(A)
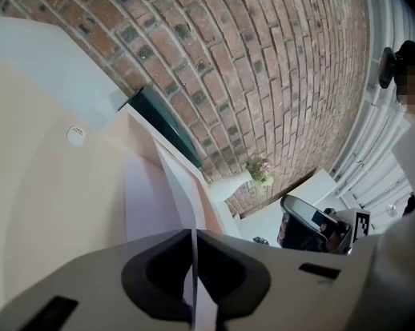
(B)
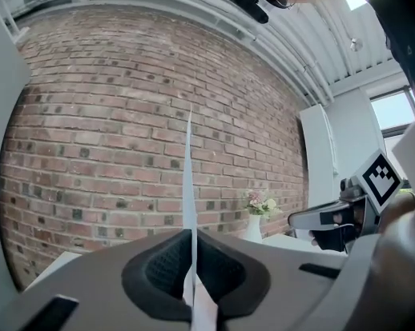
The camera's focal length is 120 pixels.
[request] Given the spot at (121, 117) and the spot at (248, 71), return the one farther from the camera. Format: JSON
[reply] {"result": "spot at (248, 71)"}
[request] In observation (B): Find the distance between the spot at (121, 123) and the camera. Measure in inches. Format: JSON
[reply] {"result_in": 16.2}
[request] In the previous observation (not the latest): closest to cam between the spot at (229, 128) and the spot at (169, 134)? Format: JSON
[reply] {"result": "spot at (169, 134)"}
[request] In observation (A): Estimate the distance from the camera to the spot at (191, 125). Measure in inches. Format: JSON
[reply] {"result_in": 17.0}
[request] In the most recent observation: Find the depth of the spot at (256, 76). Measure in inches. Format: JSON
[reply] {"result_in": 39.4}
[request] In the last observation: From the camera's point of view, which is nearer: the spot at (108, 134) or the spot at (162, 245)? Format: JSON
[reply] {"result": "spot at (162, 245)"}
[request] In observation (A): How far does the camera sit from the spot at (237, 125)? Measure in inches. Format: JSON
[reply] {"result_in": 19.8}
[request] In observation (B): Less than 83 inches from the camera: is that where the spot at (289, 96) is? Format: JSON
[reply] {"result": true}
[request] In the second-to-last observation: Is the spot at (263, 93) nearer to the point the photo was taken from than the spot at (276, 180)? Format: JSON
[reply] {"result": true}
